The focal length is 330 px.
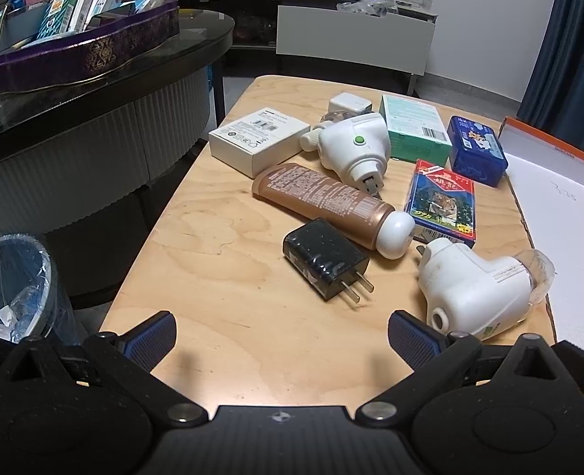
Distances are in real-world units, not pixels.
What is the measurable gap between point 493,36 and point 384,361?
6.283 feet

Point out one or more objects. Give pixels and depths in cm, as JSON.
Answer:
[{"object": "teal box", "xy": [415, 126], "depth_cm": 31.4}, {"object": "small white charger", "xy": [349, 104], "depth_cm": 34.3}, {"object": "tiger-print card box", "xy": [443, 199], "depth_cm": 25.4}, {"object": "black plug adapter", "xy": [322, 256], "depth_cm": 20.1}, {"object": "wooden table", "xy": [205, 255], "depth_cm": 22.2}, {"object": "white box", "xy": [258, 143], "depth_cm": 27.4}]

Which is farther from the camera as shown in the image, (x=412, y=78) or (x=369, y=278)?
(x=412, y=78)

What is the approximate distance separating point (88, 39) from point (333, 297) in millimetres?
369

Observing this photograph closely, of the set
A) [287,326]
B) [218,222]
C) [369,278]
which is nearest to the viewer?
[287,326]

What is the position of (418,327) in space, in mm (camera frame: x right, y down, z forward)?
(47, 34, 114)

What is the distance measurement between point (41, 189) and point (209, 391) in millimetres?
393

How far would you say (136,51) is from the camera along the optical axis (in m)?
0.345

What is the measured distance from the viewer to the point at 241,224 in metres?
0.246

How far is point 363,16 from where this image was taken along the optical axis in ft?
3.350

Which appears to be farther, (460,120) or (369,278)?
(460,120)

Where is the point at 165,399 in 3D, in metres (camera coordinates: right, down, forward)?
(-0.028, 0.036, 0.063)

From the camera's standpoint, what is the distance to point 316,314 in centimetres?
19.8

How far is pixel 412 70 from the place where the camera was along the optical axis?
1158 millimetres

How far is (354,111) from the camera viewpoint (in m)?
0.340

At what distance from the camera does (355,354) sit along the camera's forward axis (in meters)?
0.180

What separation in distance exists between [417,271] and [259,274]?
112mm

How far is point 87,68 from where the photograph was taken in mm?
290
